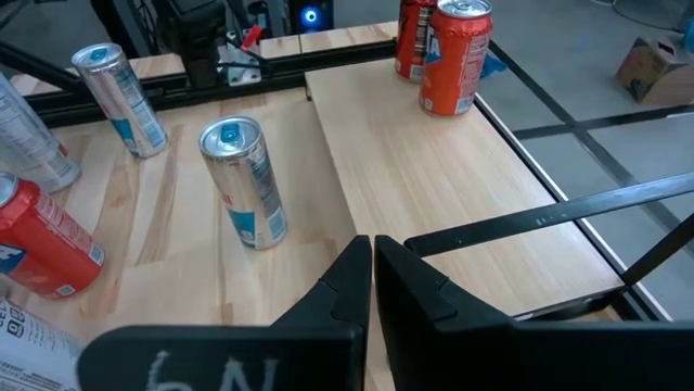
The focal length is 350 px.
[request] From the camera's view, to catch the red can @ <51, 255> before it topples sideways into the silver beverage can @ <232, 140>, put the support on its left or right side?
[reply] right
[request] To increase the gap between the red can @ <51, 255> and the silver beverage can @ <232, 140> by moving only the red can @ <51, 255>, do I sweep it right or left in the image?
[reply] left
[request] If the true camera distance of the silver beverage can @ <232, 140> were mistakenly recorded as the distance of the drink can @ <413, 61>, would the recorded value for the drink can @ <413, 61> be too low or too high?
[reply] too low
